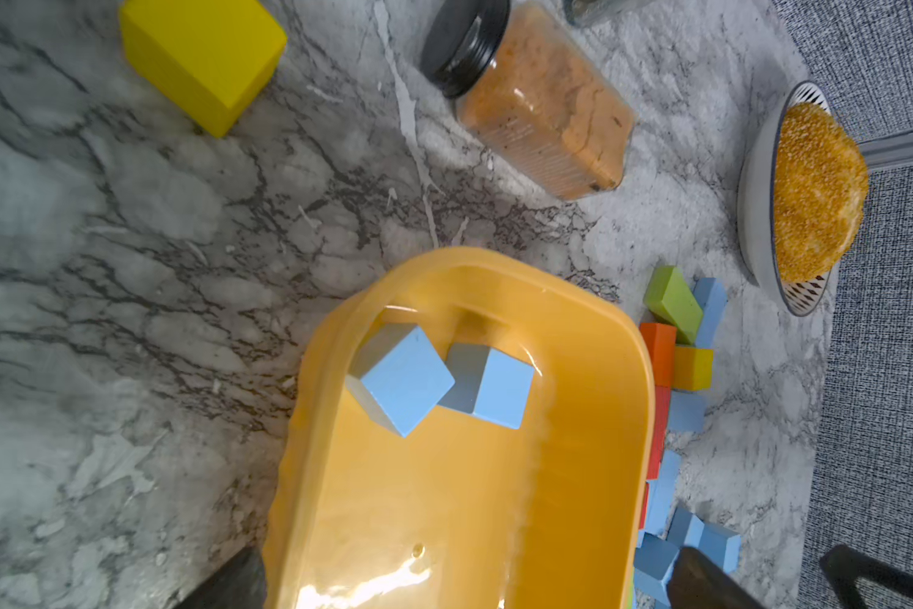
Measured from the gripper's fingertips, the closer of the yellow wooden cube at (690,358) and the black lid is the black lid.
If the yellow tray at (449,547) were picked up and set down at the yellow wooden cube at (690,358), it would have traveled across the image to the right.
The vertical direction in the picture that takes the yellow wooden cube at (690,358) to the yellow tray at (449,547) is down.
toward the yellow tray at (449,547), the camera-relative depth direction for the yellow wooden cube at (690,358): closer
